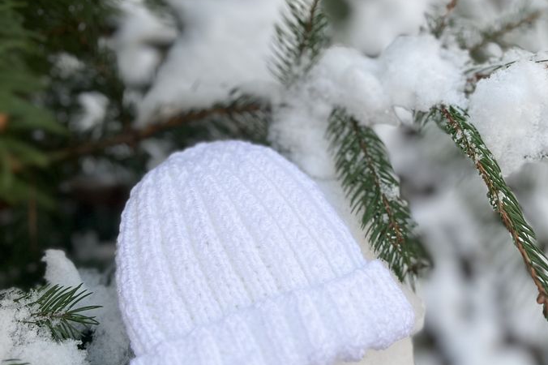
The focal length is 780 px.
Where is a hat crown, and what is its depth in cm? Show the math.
Location: (224, 238)
Edges: (119, 275), (328, 202)
Span in pixels = sqrt((328 - 119)^2 + (275 - 202)^2) = 221 px
Actual span: about 12.8 cm
Depth = focal length * actual span / span in pixels = 780 * 12.8 / 221 = 45.2 cm
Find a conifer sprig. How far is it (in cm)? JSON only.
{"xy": [509, 214], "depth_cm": 44.2}
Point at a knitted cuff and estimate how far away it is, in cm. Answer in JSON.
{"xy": [265, 353], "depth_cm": 41.1}
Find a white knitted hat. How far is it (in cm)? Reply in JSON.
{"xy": [238, 289], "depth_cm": 43.7}
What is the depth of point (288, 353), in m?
0.41
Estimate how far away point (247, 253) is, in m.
0.45
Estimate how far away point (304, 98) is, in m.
0.57
